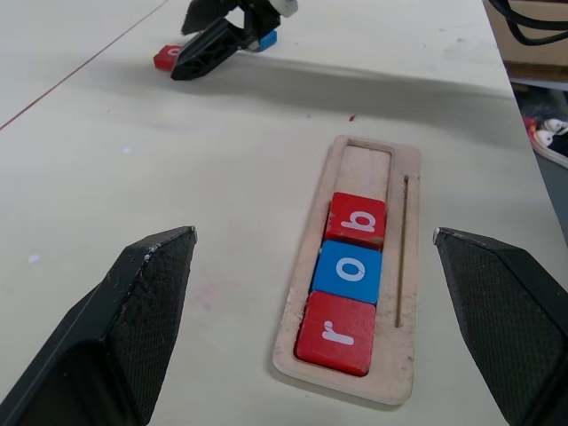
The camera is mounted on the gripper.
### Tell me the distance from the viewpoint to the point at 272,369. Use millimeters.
152

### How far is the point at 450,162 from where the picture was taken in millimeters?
243

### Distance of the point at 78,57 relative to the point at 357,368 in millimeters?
381

